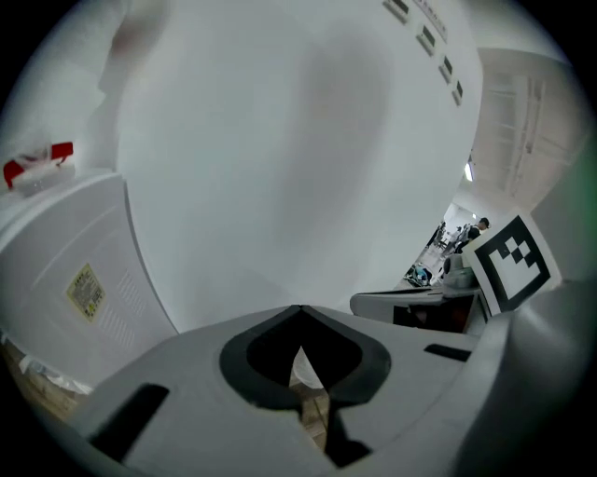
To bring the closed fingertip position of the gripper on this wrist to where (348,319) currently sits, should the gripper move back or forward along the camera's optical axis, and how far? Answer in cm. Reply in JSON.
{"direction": "back", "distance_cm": 3.0}

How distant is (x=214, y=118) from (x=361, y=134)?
28.3cm

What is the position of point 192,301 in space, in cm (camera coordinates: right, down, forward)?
(-31.6, 19.0, 33.9)

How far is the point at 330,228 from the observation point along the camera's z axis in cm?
36.0

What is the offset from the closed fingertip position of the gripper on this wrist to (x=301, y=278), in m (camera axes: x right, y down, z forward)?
(0.001, 0.073, 0.320)

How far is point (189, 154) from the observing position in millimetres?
178

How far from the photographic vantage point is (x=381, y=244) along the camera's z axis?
0.48 metres

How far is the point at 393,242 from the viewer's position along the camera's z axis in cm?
50.4

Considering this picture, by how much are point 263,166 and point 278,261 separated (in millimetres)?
231

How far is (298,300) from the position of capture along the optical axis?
19.56 inches

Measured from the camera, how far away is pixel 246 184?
0.24 m

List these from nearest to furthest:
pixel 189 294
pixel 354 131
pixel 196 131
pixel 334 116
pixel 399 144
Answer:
pixel 196 131, pixel 334 116, pixel 354 131, pixel 399 144, pixel 189 294

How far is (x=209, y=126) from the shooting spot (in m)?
0.17

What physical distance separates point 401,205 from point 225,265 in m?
0.56

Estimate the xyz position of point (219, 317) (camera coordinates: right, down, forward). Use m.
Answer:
(-0.276, 0.277, 0.414)

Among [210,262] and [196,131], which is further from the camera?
[210,262]

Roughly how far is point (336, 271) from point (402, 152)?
1.383 ft

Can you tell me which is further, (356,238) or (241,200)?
(356,238)

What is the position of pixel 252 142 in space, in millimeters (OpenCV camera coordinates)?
(-78, -162, 203)

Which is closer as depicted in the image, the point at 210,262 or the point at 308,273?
the point at 210,262

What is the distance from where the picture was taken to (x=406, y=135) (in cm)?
26.9

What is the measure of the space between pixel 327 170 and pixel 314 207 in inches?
3.32

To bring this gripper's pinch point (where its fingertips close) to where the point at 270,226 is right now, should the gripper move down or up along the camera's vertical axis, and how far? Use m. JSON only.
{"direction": "up", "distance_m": 0.078}

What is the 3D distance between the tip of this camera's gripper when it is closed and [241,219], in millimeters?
223

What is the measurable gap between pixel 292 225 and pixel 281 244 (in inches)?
2.15

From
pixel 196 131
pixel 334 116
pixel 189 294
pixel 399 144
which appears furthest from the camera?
pixel 189 294

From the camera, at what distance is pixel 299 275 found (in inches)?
16.49
